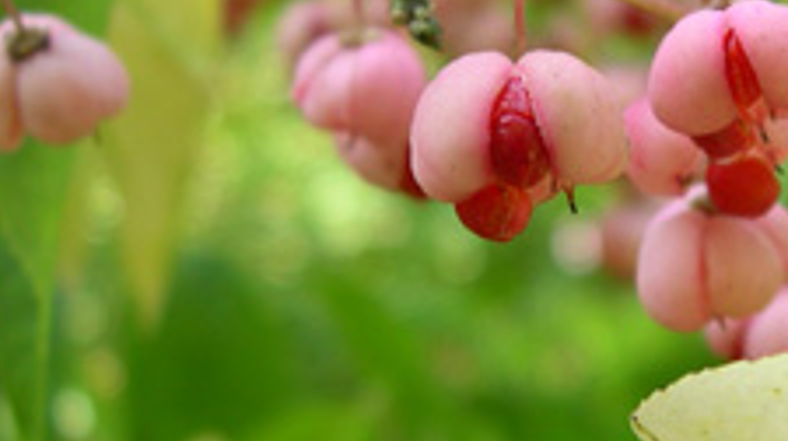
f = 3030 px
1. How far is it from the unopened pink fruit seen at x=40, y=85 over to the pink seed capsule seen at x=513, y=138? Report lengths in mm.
43 mm
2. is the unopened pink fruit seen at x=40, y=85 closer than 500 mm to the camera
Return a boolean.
true
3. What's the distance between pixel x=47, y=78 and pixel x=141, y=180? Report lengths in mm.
96 mm
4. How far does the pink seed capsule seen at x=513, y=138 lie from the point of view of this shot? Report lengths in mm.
169 mm
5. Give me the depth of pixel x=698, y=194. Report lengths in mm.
192 mm
